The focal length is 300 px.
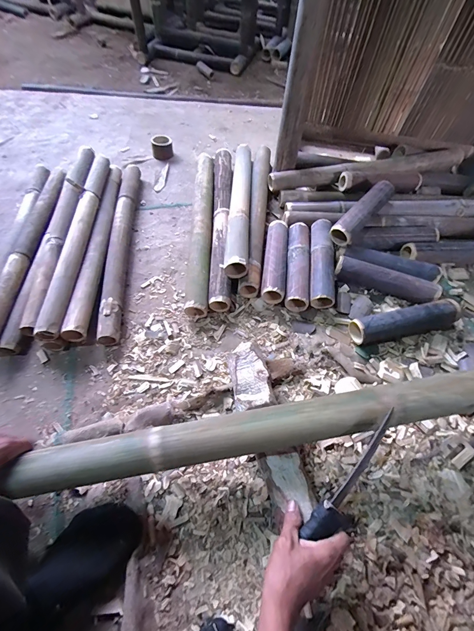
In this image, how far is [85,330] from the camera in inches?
25.76

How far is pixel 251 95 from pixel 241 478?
213.1 cm

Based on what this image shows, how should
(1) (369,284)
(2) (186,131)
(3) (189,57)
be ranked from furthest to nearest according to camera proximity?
(3) (189,57) → (2) (186,131) → (1) (369,284)

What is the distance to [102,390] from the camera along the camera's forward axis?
63.4 centimetres

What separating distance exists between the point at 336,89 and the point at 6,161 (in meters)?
1.113

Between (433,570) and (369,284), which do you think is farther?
(369,284)

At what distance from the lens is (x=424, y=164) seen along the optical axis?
0.963m

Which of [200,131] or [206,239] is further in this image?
[200,131]

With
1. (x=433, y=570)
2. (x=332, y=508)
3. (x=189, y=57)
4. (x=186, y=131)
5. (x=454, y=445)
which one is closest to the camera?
(x=332, y=508)

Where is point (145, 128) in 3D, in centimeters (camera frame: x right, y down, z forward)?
(-35.2, -72.4, 117.4)

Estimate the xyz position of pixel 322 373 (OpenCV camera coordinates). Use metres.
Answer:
(0.189, 0.128, 0.674)

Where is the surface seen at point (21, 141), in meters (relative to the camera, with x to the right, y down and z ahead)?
(-0.783, -0.633, 1.106)

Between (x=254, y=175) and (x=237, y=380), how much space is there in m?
0.693

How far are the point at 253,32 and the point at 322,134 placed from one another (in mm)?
1517

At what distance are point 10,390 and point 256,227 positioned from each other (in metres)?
0.687

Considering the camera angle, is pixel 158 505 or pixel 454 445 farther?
pixel 454 445

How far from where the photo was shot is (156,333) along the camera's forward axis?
2.319ft

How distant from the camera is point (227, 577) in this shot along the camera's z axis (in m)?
0.487

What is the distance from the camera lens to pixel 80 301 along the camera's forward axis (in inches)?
26.44

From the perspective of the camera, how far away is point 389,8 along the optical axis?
78.9 cm

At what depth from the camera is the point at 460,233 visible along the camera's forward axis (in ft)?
2.958

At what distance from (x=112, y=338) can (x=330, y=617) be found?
0.629m

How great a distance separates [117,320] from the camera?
0.684m
